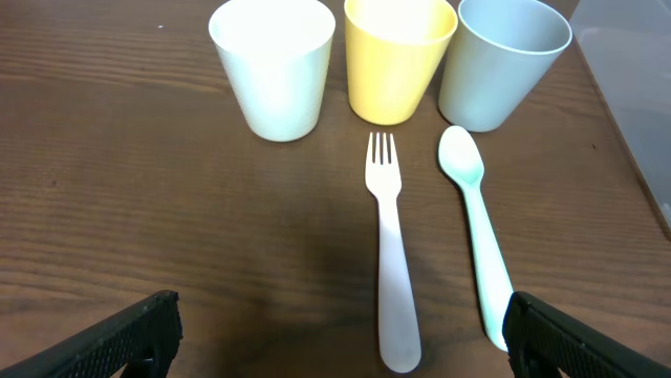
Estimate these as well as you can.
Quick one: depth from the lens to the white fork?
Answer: approx. 7.5 inches
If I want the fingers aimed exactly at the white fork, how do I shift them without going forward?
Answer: right 1.3 inches, down 3.0 inches
